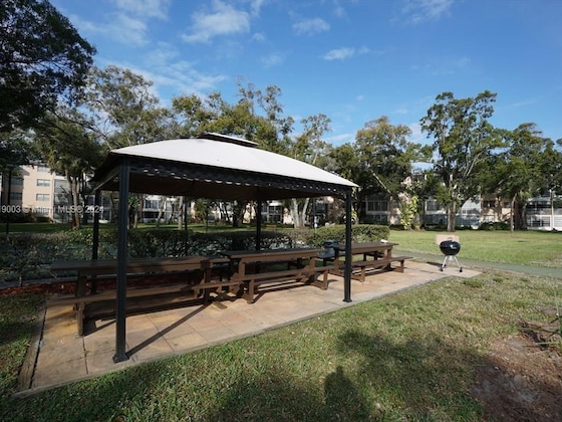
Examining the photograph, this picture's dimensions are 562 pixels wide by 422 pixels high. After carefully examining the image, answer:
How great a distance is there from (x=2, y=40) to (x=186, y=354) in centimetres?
1089

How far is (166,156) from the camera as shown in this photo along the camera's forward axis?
3.58 m

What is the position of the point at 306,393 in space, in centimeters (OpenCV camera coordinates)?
(23, 163, 277)

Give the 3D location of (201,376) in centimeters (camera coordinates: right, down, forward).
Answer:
(-75, 156, 298)

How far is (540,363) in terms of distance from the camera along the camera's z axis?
3.46 meters

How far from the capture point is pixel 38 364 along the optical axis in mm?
3201

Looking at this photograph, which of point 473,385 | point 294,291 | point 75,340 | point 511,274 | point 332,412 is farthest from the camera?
point 511,274

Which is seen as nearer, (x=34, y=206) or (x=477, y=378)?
(x=477, y=378)

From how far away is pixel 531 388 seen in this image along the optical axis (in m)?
2.97

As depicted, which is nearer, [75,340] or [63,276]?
[75,340]

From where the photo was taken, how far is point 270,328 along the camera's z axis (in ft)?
13.6

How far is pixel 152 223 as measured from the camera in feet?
161

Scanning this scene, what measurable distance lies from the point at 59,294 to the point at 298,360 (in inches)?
182

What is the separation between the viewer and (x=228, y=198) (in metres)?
9.06

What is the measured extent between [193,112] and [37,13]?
1415 cm

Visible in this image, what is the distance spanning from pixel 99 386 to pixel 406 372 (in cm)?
292

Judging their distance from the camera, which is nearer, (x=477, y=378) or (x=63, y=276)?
(x=477, y=378)

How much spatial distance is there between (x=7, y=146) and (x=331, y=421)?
3776 cm

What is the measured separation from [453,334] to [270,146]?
822 inches

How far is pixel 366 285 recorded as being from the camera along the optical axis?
6.72 metres

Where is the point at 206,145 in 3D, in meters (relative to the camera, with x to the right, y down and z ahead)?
(-1.13, -1.00, 4.78)

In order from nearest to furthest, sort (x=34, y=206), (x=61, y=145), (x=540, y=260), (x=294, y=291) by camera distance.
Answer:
(x=294, y=291)
(x=540, y=260)
(x=61, y=145)
(x=34, y=206)

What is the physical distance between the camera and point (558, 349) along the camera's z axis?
3.72 meters
